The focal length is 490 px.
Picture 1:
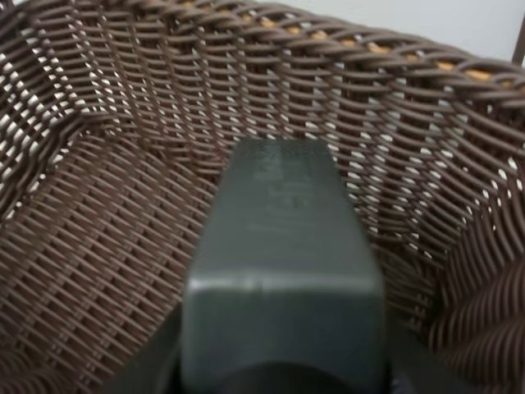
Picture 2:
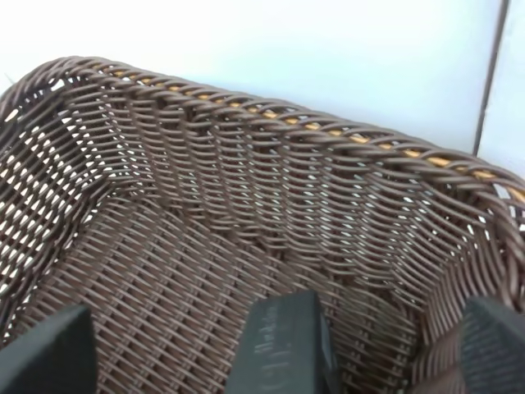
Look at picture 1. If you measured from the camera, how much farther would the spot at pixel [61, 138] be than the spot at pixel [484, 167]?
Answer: 11.0 centimetres
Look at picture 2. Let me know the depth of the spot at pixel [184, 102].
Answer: 25.8 centimetres
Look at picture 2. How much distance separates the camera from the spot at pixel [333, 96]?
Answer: 28.8 centimetres
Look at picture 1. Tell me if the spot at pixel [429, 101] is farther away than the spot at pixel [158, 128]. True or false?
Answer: False
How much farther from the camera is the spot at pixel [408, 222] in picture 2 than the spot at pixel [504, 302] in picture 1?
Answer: 8.9 centimetres
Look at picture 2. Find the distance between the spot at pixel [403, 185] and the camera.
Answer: 22.9 centimetres
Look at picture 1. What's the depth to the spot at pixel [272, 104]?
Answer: 22.2 centimetres
